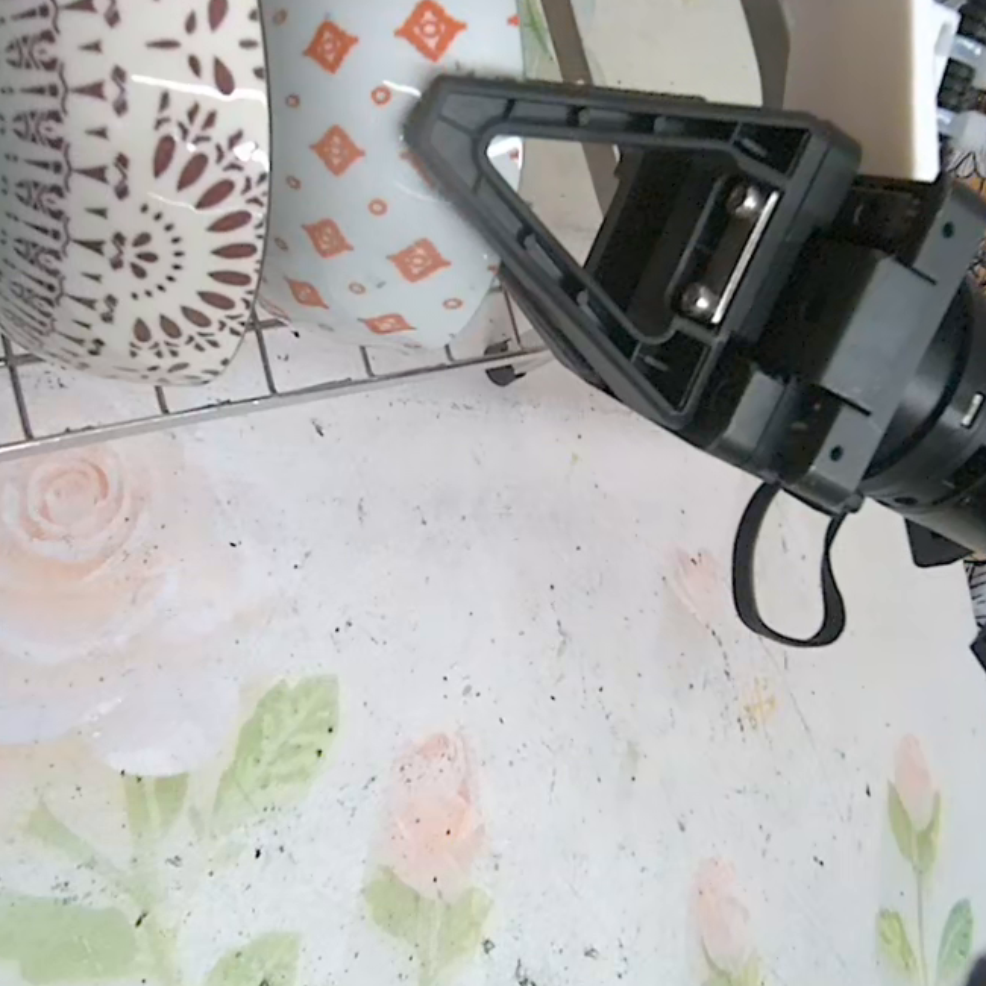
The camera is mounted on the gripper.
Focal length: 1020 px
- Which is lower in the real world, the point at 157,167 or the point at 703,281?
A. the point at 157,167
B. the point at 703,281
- A.
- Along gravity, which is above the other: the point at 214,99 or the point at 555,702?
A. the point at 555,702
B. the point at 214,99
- B.
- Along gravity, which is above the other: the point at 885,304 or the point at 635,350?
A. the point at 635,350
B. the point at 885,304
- B.
